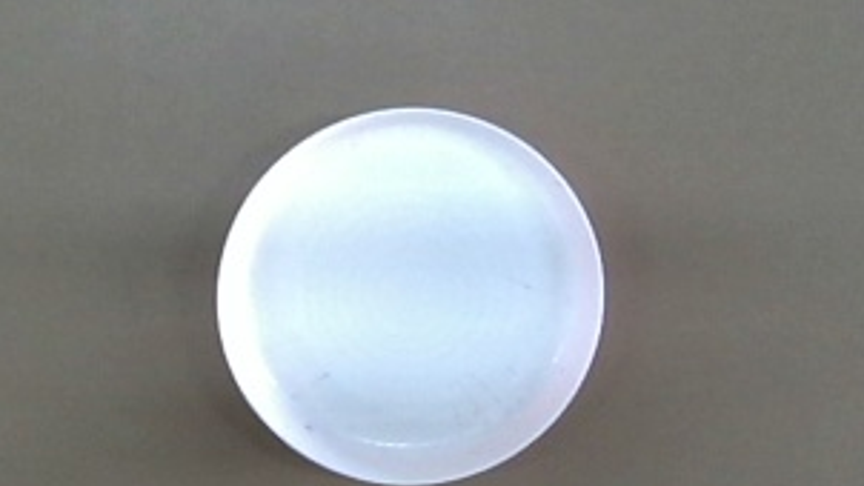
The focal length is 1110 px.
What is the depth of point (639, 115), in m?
0.533
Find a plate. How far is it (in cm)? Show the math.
Position in the image: (410, 278)
Edge pixels: (218, 297), (602, 297)
Span in pixels = 602 - 218 = 384 px
Real span ≈ 18.4 cm
Distance from the camera = focal length × real span / span in pixels = 1110 × 18.4 / 384 = 53.2 cm
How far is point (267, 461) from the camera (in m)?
0.564
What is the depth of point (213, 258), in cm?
54.5
